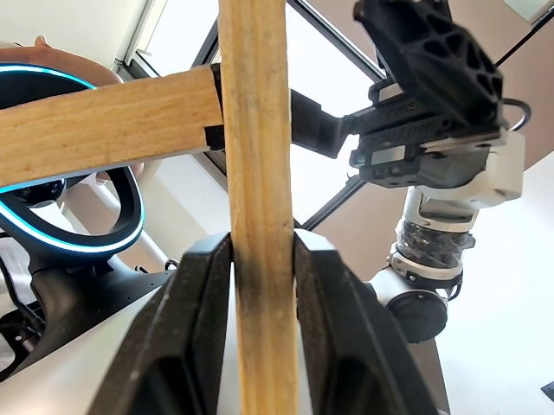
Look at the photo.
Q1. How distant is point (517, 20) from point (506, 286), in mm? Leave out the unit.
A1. 1159

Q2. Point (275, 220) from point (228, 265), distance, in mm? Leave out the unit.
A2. 23

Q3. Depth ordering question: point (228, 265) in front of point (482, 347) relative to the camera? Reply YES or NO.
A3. YES

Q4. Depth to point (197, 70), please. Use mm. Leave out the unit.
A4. 106

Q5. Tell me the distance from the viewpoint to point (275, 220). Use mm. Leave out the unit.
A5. 94

